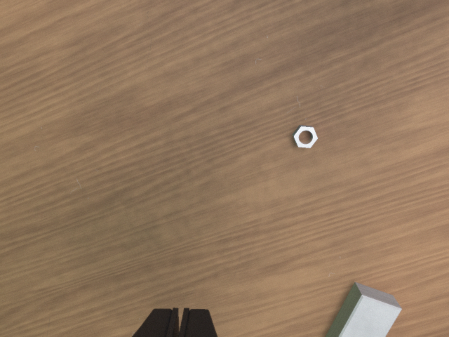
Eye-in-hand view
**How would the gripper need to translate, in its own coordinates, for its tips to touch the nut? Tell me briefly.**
Looks like 2.9 in right, 0.5 in up and 7.6 in forward.

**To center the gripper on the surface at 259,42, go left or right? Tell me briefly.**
Right for the surface at 259,42.

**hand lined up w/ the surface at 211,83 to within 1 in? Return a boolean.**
False

